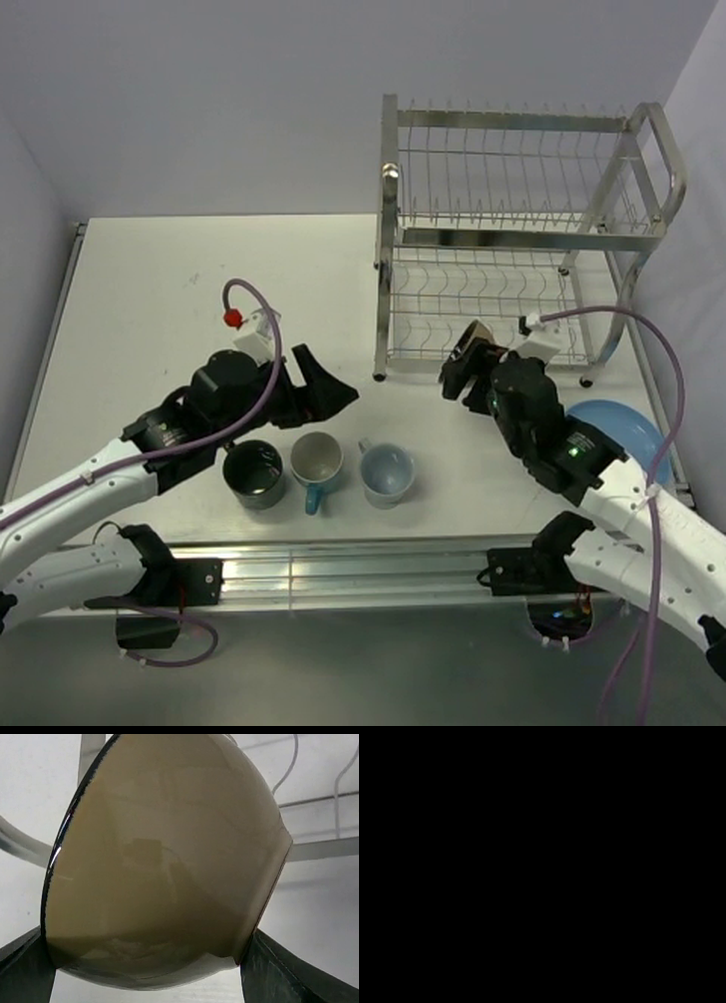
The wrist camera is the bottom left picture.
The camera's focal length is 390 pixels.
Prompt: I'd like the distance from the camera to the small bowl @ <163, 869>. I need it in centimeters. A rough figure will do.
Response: Roughly 11 centimeters.

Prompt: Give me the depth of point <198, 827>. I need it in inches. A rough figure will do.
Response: The depth is 4 inches.

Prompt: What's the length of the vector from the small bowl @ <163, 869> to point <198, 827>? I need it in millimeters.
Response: It comes to 16 millimeters.

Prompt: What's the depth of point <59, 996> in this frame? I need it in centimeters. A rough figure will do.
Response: Depth: 35 centimeters.

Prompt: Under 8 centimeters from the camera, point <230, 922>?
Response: no

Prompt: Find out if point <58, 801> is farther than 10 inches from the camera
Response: yes

